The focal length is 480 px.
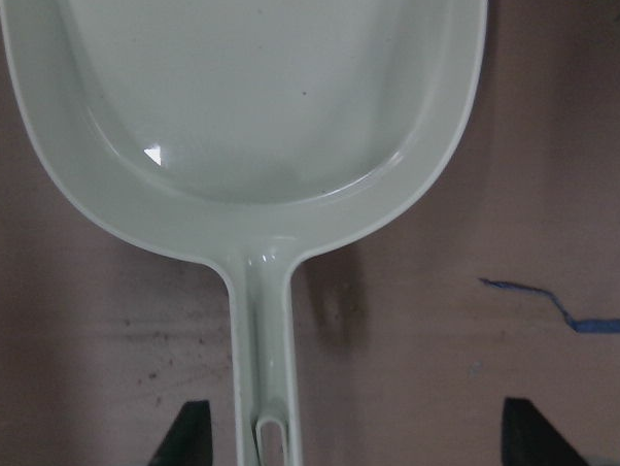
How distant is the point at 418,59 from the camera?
0.256 meters

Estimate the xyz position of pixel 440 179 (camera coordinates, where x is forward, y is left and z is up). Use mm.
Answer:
(281, -77, 31)

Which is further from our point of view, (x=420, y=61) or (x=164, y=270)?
(x=164, y=270)

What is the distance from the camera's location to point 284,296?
0.228m

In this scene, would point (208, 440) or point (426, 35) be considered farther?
point (426, 35)

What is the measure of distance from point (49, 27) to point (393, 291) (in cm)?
24.5

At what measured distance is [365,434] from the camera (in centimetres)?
32.8

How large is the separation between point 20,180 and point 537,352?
34.0cm

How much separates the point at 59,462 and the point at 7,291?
13.1cm

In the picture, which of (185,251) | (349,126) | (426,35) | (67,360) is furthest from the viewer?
(67,360)

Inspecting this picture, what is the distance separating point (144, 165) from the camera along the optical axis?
28.0 centimetres

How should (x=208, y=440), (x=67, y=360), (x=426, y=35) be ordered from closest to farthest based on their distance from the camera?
1. (x=208, y=440)
2. (x=426, y=35)
3. (x=67, y=360)

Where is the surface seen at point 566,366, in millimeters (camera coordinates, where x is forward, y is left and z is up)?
(310, -169, -88)

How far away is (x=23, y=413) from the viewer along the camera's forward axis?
13.03 inches

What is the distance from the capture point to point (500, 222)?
0.287m

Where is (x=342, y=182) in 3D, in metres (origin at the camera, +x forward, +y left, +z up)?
(0.277, -0.019, 0.029)

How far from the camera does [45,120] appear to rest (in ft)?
0.783

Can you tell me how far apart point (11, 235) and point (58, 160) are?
9.7cm

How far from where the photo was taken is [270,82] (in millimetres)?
268

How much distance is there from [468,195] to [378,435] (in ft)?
0.571

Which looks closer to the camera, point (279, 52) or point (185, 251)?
point (185, 251)

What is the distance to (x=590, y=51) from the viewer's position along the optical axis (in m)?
0.260

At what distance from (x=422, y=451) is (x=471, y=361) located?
7.5 centimetres
